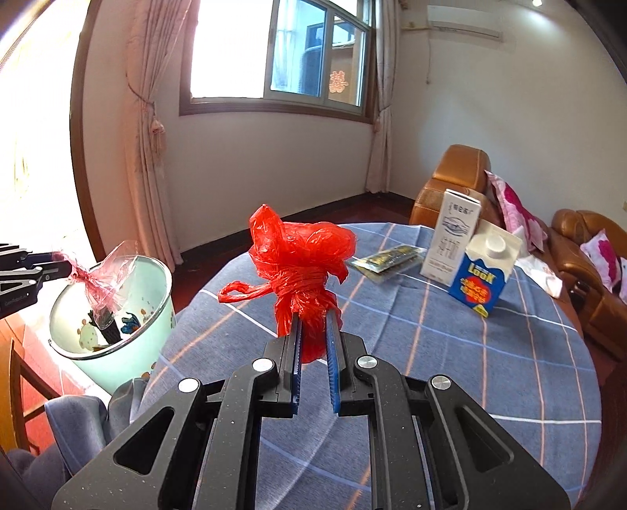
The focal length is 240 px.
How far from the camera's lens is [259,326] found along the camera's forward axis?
0.228 meters

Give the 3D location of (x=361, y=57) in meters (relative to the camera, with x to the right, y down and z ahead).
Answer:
(0.496, -1.923, 1.697)

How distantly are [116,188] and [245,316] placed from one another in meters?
1.043

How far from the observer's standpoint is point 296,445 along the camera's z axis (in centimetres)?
13.4

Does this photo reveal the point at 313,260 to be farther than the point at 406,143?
No

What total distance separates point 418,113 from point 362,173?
3.020 ft

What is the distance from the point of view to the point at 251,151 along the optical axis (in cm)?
132.1

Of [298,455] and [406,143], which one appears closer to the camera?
[298,455]

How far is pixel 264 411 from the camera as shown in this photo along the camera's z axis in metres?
0.062

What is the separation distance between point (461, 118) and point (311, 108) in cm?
151.6

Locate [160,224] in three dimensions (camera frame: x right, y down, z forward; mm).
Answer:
(-678, -147, 942)

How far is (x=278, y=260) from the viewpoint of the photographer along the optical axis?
5.15 inches

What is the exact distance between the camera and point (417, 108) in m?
1.970

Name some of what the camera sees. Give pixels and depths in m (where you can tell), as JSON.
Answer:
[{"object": "knotted red plastic bag", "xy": [298, 255], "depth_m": 0.130}, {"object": "pink wrapper", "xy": [98, 274]}, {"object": "white carton", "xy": [455, 235], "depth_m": 0.285}, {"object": "flat green packet", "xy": [388, 259], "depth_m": 0.334}, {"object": "round table", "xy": [470, 373], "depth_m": 0.186}, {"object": "bin", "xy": [129, 353], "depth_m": 0.194}]

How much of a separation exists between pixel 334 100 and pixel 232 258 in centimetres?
149.3

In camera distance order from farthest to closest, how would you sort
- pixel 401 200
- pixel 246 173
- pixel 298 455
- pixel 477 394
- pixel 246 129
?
pixel 401 200 > pixel 246 173 > pixel 246 129 > pixel 477 394 > pixel 298 455

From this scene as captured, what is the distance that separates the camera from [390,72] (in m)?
1.761

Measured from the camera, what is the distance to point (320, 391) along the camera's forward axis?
0.178m
